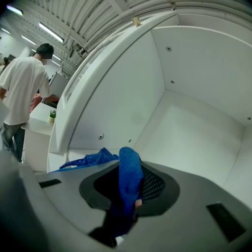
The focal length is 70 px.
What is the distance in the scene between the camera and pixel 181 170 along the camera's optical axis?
0.195 meters

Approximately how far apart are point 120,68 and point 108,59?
0.088 ft

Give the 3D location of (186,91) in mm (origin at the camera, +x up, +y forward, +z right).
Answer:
(131, 215, 227)

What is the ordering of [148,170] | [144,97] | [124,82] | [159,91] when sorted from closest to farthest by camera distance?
[148,170] → [124,82] → [144,97] → [159,91]

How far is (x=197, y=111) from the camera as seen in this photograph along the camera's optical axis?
0.666 feet

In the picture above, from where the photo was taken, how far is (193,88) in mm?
176

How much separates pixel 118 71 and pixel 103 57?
0.035 metres

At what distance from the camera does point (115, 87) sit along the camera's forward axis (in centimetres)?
12.6

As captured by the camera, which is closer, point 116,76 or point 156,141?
point 116,76

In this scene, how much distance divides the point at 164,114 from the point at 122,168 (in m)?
0.265

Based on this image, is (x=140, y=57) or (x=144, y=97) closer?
(x=140, y=57)

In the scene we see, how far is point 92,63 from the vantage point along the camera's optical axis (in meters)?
0.118

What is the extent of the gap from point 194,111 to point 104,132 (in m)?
0.310

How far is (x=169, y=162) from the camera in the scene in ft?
0.740

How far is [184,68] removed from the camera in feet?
0.454

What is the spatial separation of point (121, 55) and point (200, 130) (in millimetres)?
314

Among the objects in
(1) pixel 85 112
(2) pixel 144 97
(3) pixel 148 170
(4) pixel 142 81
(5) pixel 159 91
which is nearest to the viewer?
(3) pixel 148 170

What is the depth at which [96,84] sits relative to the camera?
0.332 feet

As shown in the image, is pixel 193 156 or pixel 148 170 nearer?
pixel 148 170

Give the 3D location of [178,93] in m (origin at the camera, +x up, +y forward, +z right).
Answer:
(0.136, 0.253, 0.216)

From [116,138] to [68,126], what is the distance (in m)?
0.118

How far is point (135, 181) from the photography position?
0.076 meters

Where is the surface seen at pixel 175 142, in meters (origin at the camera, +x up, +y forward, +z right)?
(-0.060, 0.230, 0.176)
